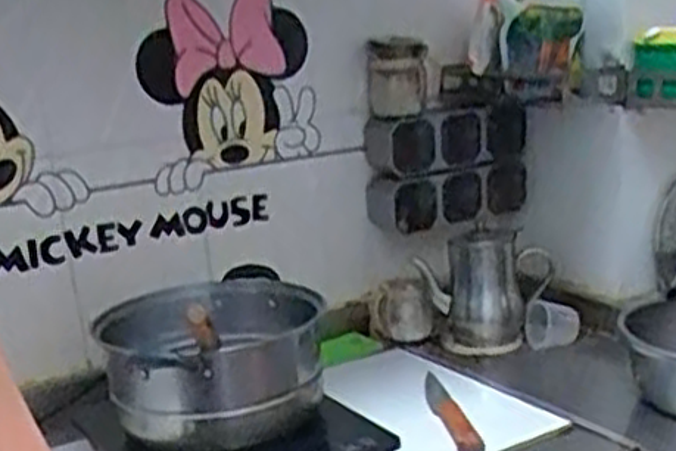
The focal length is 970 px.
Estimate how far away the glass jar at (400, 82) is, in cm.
150.7
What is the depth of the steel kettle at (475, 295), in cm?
149.4
